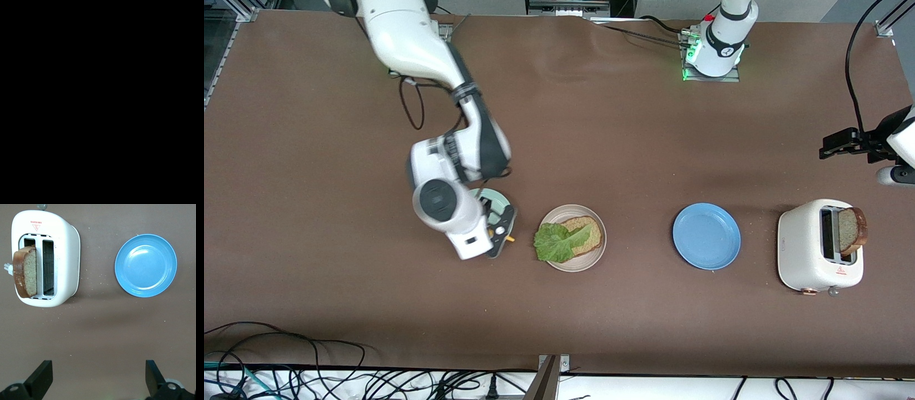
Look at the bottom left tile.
Q: tool tip to the toaster at column 45, row 261, in tool frame
a) right: 0.147 metres; up: 0.146 metres; forward: 0.232 metres
b) left: 0.147 metres; down: 0.146 metres; forward: 0.232 metres
c) right: 0.147 metres; down: 0.146 metres; forward: 0.232 metres
d) left: 0.147 metres; up: 0.146 metres; forward: 0.232 metres
A: d
